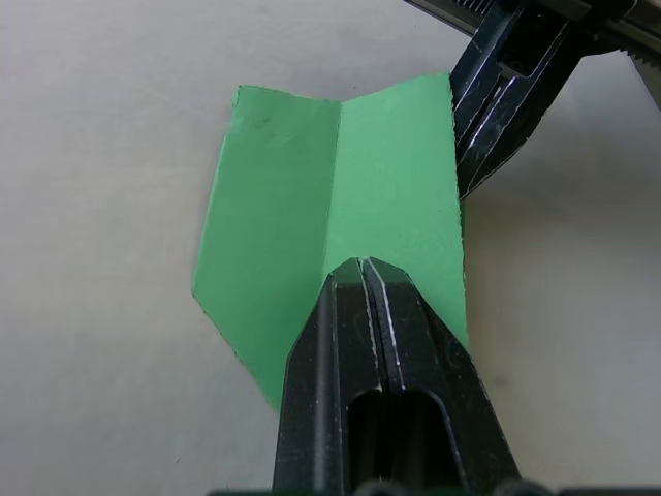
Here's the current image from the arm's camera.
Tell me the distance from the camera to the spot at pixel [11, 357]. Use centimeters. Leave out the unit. 8.9
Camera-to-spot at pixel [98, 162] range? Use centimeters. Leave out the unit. 11.9
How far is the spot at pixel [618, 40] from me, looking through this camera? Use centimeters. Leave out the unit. 10.9
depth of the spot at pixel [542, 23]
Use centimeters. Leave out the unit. 11.2
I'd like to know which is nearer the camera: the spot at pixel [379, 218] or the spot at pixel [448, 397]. spot at pixel [448, 397]
